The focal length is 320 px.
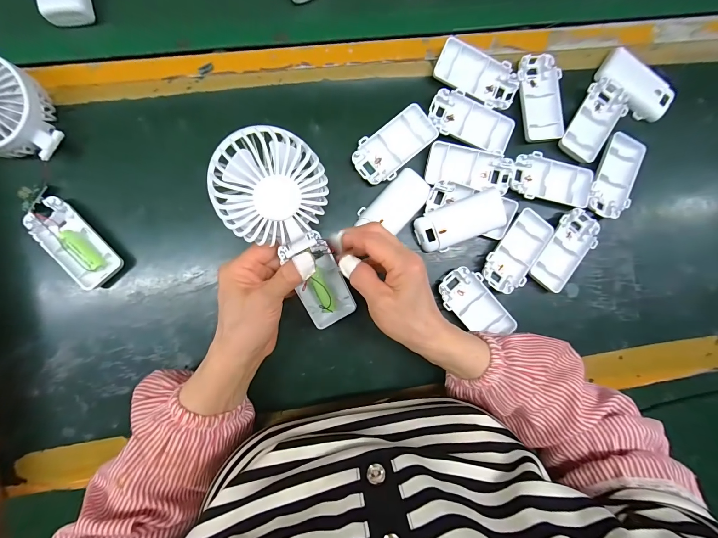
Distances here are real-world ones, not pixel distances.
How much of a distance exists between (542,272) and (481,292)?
0.248ft

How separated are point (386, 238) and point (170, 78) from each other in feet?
0.959

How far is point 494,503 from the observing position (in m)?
0.197

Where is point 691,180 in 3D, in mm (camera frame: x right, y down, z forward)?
(427, -114, 407)

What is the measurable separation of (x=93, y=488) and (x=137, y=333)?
5.31 inches

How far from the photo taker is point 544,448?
0.935 ft

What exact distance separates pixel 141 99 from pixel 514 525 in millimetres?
479

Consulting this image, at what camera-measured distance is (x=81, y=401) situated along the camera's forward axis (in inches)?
12.96

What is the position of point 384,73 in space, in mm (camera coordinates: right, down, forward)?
(29, -217, 352)

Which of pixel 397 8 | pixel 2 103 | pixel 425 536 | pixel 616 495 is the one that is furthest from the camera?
pixel 397 8

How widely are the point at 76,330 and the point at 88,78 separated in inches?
10.20

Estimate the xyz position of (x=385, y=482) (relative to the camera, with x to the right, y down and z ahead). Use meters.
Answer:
(0.017, 0.137, 0.203)

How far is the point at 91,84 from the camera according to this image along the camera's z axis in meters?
0.324

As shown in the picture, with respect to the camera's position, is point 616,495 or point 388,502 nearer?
point 388,502

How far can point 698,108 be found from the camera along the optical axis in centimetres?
39.9

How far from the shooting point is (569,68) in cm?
37.2

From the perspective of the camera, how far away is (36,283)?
33.1cm

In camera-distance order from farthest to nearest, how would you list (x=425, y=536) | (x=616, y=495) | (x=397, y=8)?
1. (x=397, y=8)
2. (x=616, y=495)
3. (x=425, y=536)

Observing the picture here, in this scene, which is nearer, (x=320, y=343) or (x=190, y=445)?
(x=190, y=445)

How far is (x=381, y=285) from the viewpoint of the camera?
0.829ft

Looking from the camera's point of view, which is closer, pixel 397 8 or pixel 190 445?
pixel 190 445

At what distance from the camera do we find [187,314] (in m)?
0.343

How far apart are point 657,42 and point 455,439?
20.58 inches
